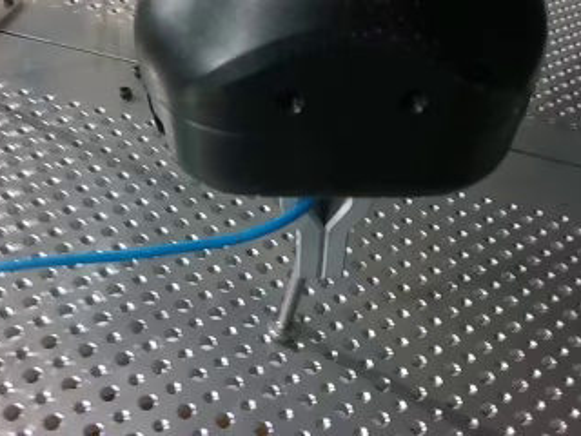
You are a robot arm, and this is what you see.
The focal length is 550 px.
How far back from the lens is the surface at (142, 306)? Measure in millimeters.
Somewhere near 314 mm.
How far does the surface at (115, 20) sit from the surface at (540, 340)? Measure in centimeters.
Looks like 43 cm.
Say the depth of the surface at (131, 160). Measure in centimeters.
I'd estimate 39 cm.
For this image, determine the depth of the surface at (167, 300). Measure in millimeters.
The depth is 319 mm.
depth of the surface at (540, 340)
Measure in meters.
It's 0.34 m away.
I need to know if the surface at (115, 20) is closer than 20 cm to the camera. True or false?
false
